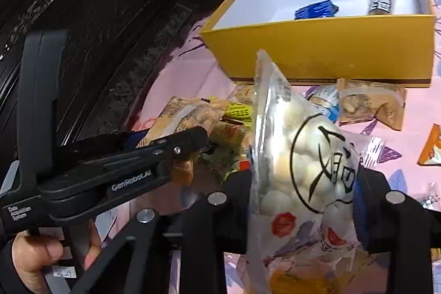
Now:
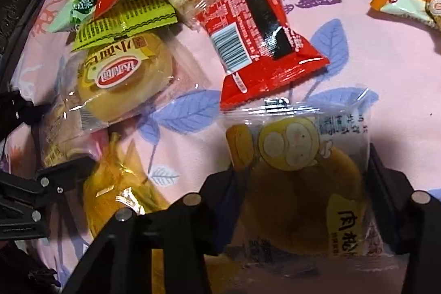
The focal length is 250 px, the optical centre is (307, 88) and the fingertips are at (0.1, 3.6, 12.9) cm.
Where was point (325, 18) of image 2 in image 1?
[393, 169]
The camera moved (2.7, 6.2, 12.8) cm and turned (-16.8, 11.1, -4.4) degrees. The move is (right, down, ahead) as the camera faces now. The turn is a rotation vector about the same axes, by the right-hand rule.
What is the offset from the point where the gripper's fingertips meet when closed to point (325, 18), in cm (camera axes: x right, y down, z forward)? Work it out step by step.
Match in image 1: (393, 169)
Lens distortion: too large to triangulate
Depth by eye ≈ 16.1 cm
Right of the camera = (x − centre x) × depth / focal length = (325 − 307) × 16.1 / 250 = 1.2 cm
Down from the camera = (y − centre y) × depth / focal length = (18 − 88) × 16.1 / 250 = -4.5 cm
Offset = (right, down, depth) − fingertips = (1.2, -4.5, 16.1) − (0.1, 3.6, 12.9) = (1.1, -8.1, 3.2) cm
Between the fingers? no
